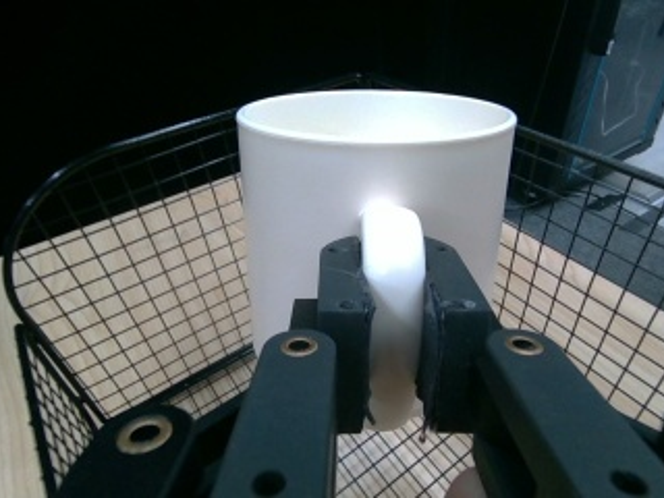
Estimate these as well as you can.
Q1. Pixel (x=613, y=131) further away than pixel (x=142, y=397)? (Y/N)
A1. Y.

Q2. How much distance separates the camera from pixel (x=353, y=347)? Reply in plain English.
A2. From where the picture was taken, pixel (x=353, y=347) is about 7.5 centimeters away.

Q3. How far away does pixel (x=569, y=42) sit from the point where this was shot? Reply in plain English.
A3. Seen from the camera, pixel (x=569, y=42) lies at a depth of 109.4 centimeters.

